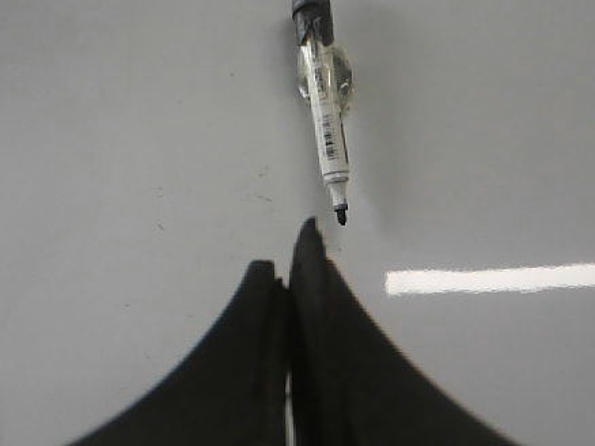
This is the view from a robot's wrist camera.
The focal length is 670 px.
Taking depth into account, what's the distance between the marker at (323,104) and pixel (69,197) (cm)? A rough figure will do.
15cm.
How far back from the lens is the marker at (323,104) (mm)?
342mm.
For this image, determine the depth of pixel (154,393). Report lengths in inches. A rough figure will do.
3in.
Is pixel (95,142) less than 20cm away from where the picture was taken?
No.
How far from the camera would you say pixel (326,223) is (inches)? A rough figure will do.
14in.
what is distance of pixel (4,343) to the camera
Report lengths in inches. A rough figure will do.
14in.
